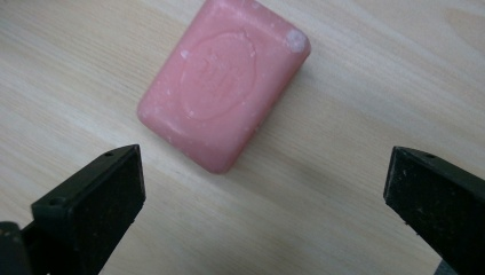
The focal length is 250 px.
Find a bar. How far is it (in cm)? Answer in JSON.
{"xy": [224, 86], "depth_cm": 10.8}
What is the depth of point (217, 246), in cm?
14.1
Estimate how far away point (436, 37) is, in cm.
12.8
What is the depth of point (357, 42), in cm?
13.2
